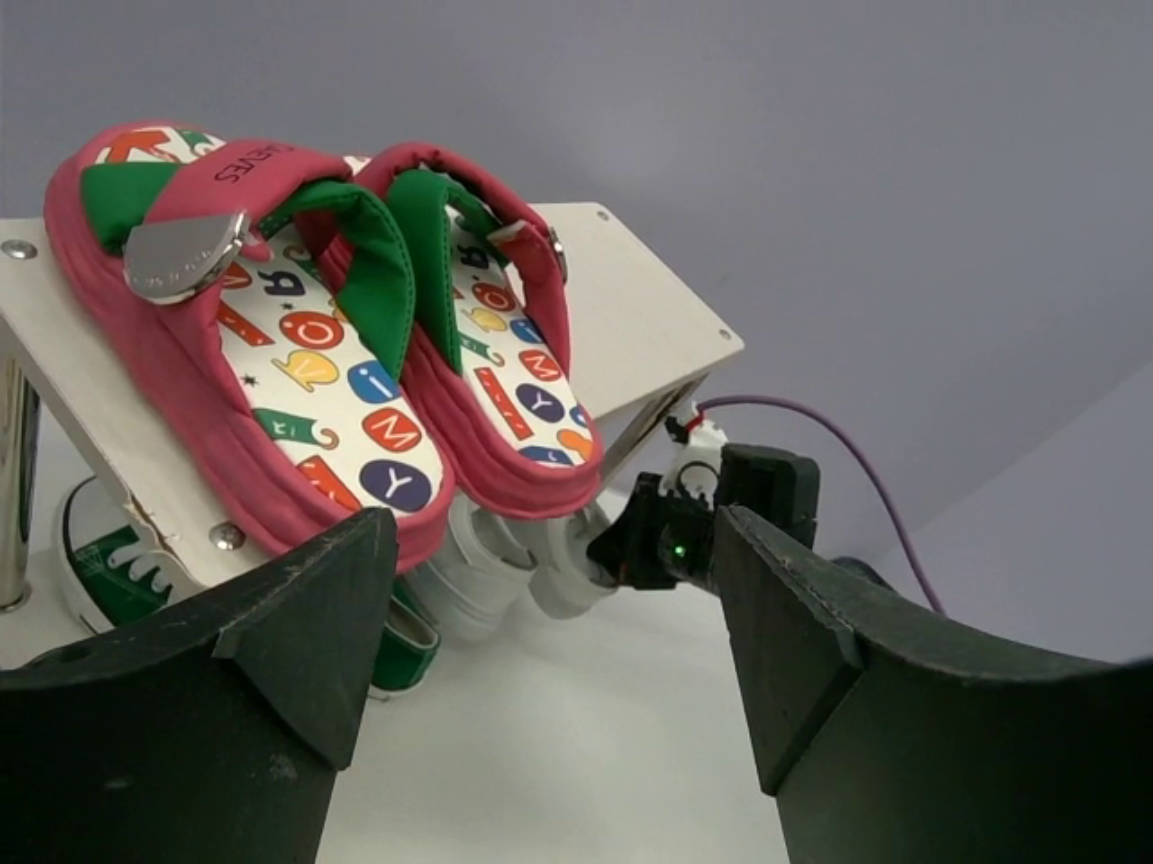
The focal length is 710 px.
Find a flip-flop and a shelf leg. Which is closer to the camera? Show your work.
Flip-flop: pixel (290, 413), depth: about 25.0 cm
Shelf leg: pixel (13, 450), depth: about 34.9 cm
Compare the depths: 25.0 < 34.9
Closer: flip-flop
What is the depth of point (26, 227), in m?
0.288
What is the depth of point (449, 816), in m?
0.558
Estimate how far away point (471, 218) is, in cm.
35.7
